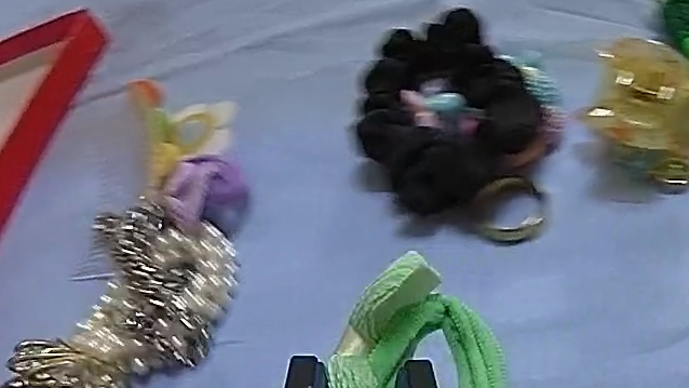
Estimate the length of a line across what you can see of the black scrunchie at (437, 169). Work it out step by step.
True span ~ 5.5 cm
Edges: (375, 160), (503, 58)
Span in the image = sqrt((503 - 375)**2 + (160 - 58)**2) = 164 px
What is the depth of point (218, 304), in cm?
21.9
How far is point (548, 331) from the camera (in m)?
0.171
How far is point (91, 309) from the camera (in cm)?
24.5
